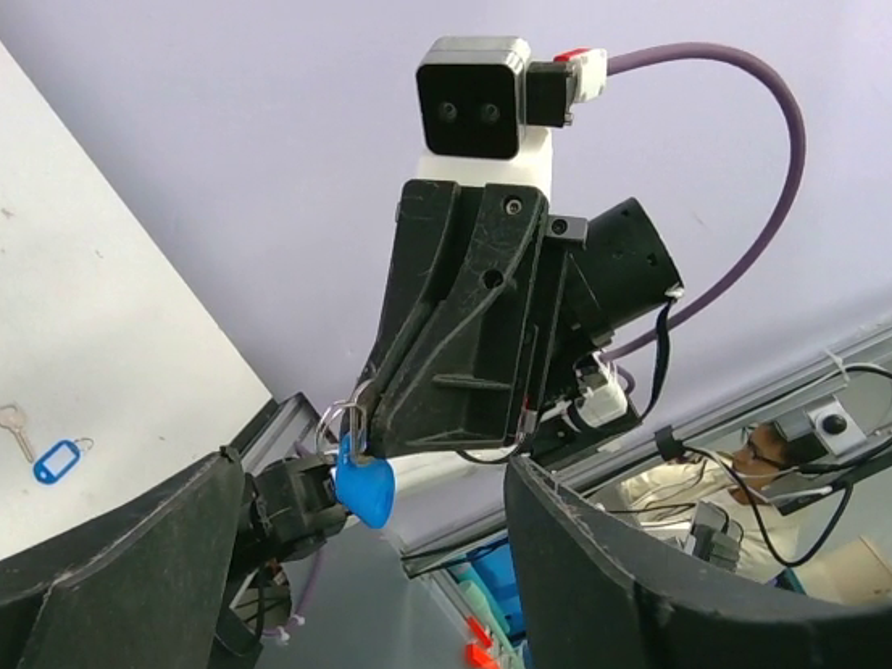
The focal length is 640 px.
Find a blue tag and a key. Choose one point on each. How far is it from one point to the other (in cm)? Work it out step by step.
Blue tag: pixel (62, 458), depth ~ 52.3 cm
Key: pixel (8, 415), depth ~ 50.2 cm
Difference in the image plane ~ 4.9 cm
Depth difference = 52.3 - 50.2 = 2.1 cm
Distance = sqrt(difference in the image plane**2 + depth difference**2) = sqrt(4.9**2 + 2.1**2) = 5.3 cm
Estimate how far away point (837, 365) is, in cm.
68.7
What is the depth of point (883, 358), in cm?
68.0
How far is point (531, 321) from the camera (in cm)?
25.1
